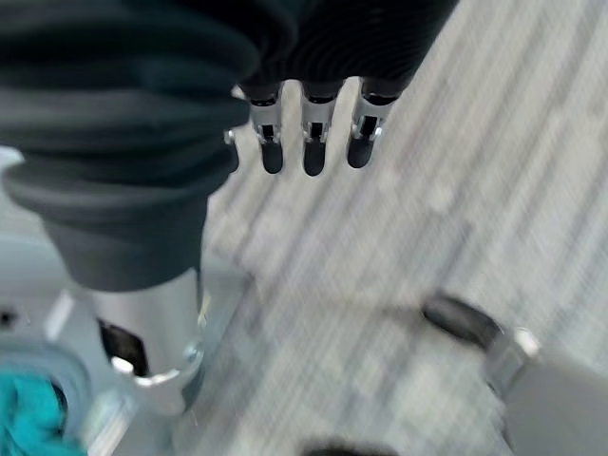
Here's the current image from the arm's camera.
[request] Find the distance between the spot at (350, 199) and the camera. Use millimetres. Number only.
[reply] 606
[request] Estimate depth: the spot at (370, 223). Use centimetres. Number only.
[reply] 58.7
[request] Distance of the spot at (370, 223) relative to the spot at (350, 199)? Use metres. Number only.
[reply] 0.065
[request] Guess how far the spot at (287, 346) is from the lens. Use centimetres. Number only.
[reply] 58.9
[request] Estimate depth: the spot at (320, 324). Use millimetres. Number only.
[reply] 579
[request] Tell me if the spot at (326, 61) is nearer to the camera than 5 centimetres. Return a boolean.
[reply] False
